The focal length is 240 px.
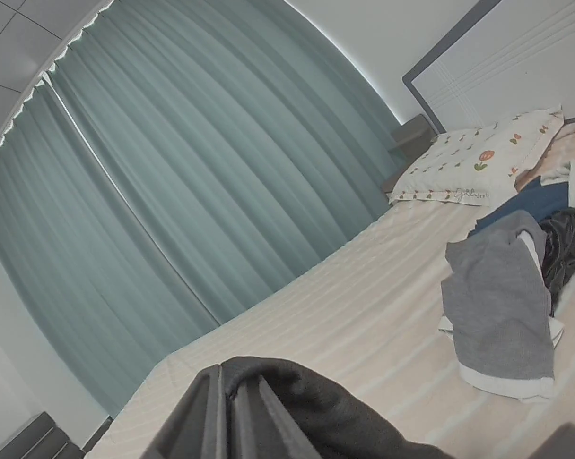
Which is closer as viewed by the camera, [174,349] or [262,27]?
[262,27]

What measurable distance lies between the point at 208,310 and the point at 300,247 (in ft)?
2.39

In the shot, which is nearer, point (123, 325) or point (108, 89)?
point (108, 89)

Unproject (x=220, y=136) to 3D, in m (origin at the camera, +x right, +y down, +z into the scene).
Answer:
(-0.389, -0.574, 1.416)

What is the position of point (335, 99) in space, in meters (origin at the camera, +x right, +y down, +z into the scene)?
(0.324, -0.796, 1.465)

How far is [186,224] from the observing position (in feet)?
4.79

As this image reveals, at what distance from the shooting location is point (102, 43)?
1258 millimetres

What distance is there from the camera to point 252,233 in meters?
1.49

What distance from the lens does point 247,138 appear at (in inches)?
56.31

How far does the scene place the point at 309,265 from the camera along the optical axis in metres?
1.54

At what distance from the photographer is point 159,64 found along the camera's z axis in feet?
4.36

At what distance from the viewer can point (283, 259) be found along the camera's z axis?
1523 millimetres

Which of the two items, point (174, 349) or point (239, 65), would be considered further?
point (174, 349)

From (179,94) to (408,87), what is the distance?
132.4 centimetres

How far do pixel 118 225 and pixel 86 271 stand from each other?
0.52 m

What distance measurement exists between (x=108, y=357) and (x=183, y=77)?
2.27m

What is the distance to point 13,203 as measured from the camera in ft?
4.28

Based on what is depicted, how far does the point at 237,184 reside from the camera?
1.46 m

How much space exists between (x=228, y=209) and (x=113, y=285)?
41.51 inches

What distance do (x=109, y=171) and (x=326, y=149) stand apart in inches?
57.09

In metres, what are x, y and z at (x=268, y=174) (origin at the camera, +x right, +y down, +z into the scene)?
(-0.105, -0.326, 1.463)
